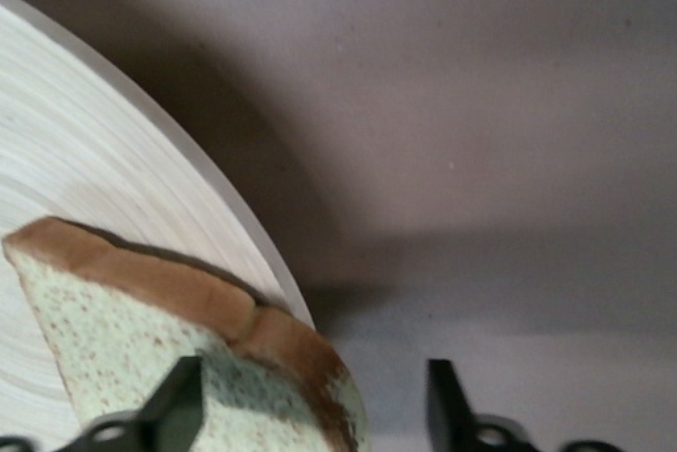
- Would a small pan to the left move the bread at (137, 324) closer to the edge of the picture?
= no
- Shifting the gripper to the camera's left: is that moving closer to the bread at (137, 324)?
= yes
